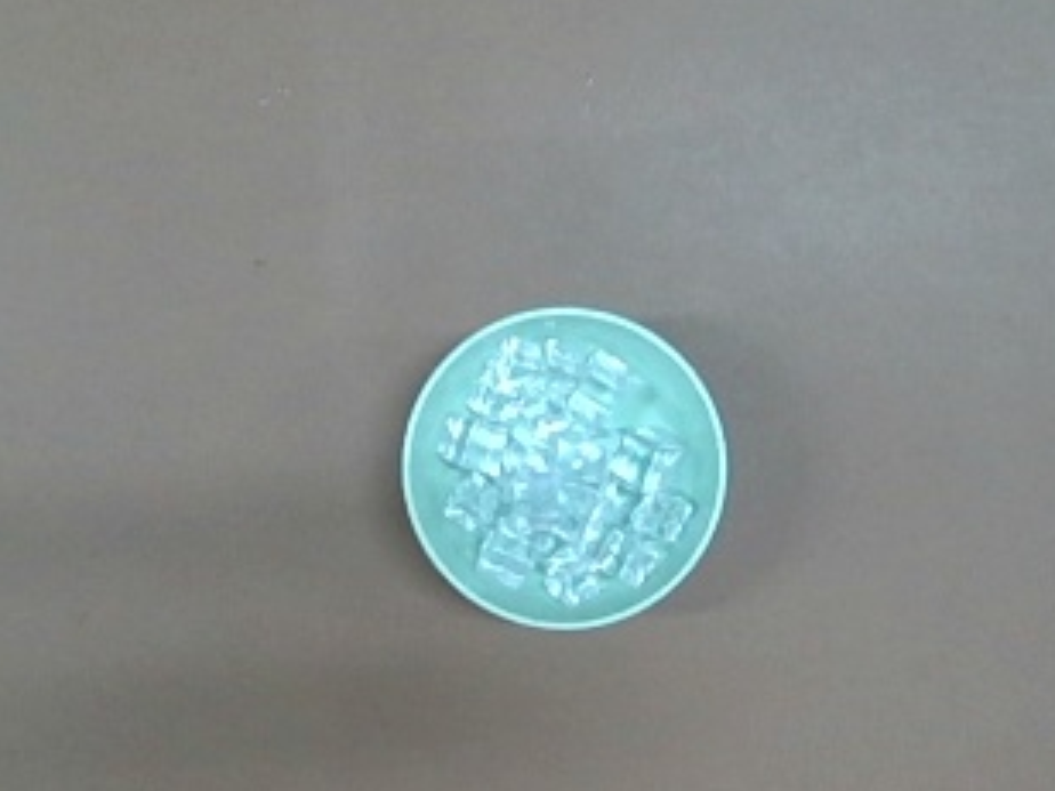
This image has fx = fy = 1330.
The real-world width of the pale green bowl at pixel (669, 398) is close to 14 cm.
